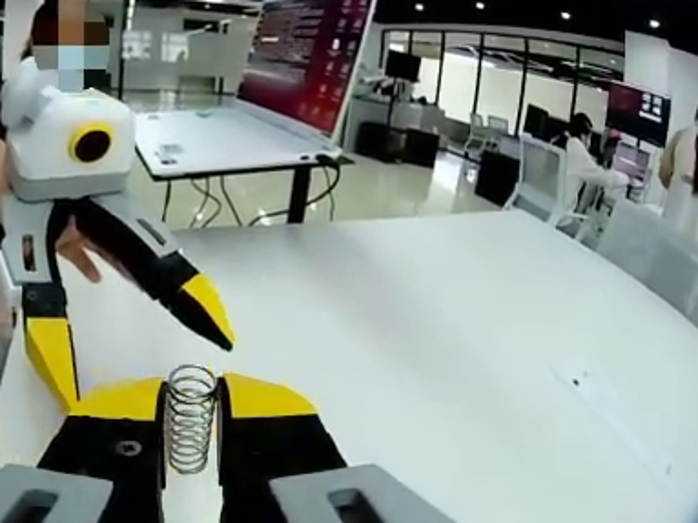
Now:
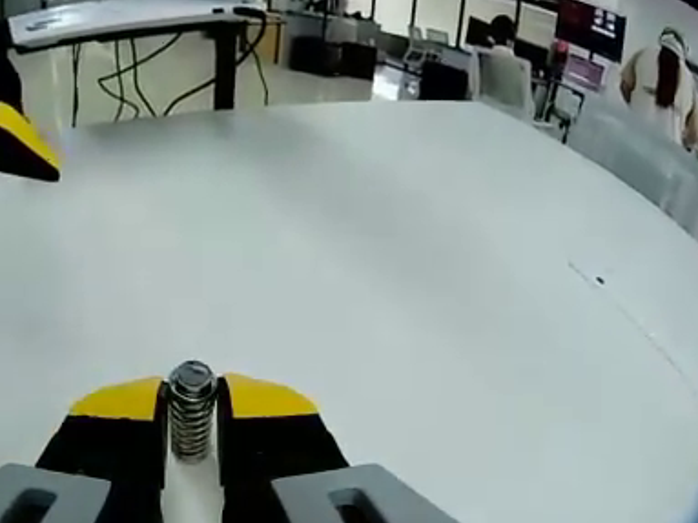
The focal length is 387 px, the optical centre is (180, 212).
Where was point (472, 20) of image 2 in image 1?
[531, 108]
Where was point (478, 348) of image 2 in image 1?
[452, 422]
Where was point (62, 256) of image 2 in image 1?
[184, 337]
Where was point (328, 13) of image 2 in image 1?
[395, 98]
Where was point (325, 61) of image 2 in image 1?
[388, 146]
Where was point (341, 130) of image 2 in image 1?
[389, 247]
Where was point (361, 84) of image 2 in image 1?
[422, 172]
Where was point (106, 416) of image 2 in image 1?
on the gripper
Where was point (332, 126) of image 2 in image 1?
[382, 243]
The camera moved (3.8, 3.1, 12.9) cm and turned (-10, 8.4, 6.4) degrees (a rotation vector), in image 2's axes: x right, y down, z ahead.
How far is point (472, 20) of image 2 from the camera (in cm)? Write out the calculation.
In image 1: (531, 108)
Lens distortion: too large to triangulate
Depth by eye ≈ 349.9 cm
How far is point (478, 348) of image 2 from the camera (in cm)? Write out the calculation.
In image 1: (452, 422)
Lens distortion: too large to triangulate
Depth by eye ≈ 16.7 cm
